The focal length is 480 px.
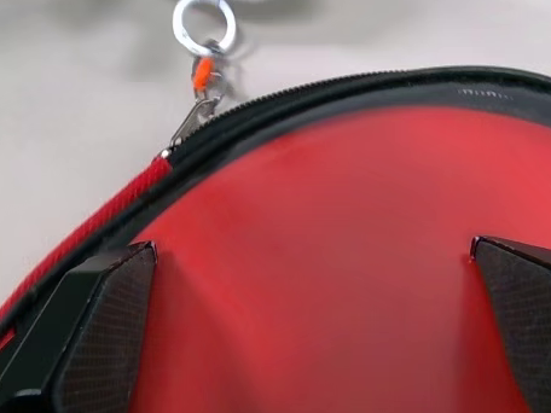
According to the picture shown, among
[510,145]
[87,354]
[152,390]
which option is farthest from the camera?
[510,145]

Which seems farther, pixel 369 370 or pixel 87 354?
pixel 369 370

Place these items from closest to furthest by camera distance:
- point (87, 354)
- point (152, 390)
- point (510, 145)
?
point (87, 354)
point (152, 390)
point (510, 145)

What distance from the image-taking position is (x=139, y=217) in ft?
0.342

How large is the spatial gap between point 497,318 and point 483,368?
10mm

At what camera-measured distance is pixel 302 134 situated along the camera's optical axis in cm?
11.5

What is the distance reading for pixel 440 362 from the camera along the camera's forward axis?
0.090m

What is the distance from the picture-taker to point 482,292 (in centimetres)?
9.8

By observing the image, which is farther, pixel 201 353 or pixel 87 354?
pixel 201 353

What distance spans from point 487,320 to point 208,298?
0.183 ft

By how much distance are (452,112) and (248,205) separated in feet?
0.190

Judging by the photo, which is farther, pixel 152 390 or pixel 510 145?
pixel 510 145

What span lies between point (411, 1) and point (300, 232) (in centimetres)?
11.3

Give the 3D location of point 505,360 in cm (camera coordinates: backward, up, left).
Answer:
(-8.9, -2.9, -4.3)

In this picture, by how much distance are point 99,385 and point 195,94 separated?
0.096m

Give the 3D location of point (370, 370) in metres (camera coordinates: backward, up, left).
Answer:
(-0.089, -0.031, -0.018)

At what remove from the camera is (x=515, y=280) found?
0.282ft

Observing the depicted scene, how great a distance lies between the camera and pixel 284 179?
0.109 metres

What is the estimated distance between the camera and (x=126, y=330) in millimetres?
82

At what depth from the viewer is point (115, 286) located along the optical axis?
7.7 cm

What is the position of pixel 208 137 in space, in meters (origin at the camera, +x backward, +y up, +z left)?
(-0.112, 0.016, 0.016)

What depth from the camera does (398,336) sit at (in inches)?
3.65
